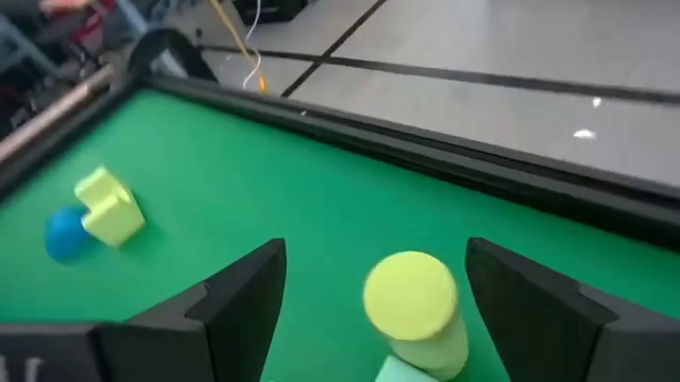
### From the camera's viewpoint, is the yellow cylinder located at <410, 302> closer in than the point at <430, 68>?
Yes

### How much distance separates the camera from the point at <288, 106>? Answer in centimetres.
About 28.0cm

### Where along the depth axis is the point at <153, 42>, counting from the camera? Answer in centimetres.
About 43.6cm

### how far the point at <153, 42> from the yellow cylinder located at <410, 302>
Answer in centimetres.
About 47.8cm

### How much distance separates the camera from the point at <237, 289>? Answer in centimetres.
About 7.0cm

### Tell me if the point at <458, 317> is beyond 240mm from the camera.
No

